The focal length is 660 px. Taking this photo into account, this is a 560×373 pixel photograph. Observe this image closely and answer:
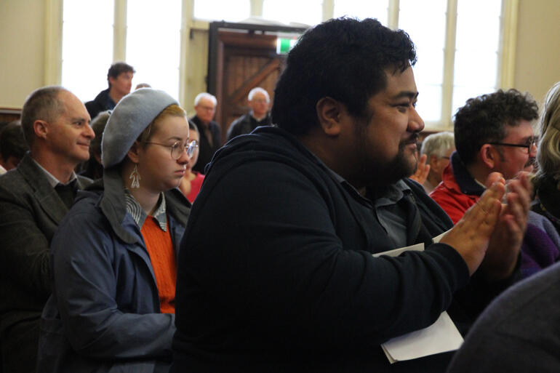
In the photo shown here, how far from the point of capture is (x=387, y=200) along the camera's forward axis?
1.51m

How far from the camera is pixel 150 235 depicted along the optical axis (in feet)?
7.33

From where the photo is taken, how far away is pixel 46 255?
2.38m

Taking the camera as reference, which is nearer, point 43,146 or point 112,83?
point 43,146

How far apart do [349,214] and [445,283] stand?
0.24 metres

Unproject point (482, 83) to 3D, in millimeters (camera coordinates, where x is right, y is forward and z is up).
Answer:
(3083, 10047, 1561)

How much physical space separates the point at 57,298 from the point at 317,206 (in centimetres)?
104

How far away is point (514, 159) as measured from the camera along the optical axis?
256 centimetres

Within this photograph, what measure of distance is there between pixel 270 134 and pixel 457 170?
1431 millimetres

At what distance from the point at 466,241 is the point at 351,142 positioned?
0.33 m

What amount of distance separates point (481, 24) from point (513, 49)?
0.60m

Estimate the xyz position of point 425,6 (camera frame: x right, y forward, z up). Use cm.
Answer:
(216, 983, 267)

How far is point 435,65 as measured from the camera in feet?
32.5

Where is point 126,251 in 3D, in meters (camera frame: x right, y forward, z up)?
(-0.47, 2.02, -0.20)

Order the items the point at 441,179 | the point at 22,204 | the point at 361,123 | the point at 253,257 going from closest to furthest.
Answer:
the point at 253,257, the point at 361,123, the point at 22,204, the point at 441,179

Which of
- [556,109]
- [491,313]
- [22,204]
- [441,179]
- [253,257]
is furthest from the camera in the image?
[441,179]

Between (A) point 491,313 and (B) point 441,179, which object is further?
(B) point 441,179

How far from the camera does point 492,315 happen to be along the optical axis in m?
0.66

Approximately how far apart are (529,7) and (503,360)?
1037 cm

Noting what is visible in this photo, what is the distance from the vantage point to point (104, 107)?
19.1 feet

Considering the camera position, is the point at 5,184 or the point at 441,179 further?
the point at 441,179

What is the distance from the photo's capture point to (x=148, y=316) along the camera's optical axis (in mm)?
1933

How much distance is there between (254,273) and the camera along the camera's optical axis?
1.17 metres
